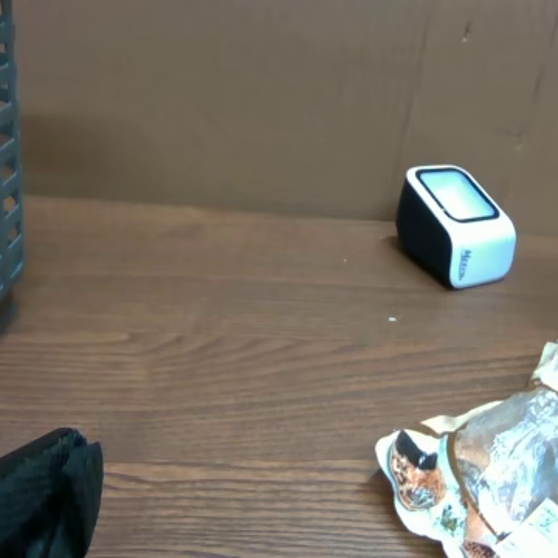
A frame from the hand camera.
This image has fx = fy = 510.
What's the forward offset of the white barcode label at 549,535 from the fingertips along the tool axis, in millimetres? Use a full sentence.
The along-axis distance from the fingertips to the white barcode label at 549,535 works out to 97 mm.

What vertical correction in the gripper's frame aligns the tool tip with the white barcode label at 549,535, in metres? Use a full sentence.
The TCP, moving up or down in the end effector's frame to center on the white barcode label at 549,535, needs to go 0.150 m down.

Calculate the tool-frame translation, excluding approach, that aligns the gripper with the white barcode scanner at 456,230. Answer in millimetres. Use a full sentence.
To center the white barcode scanner at 456,230 on the tool axis, the gripper moves 121 mm right and 99 mm down.

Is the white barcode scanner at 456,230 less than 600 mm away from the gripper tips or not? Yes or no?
Yes

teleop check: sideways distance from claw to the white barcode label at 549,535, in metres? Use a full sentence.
Centering the tool tip on the white barcode label at 549,535 calls for a sideways translation of 0.109 m right.

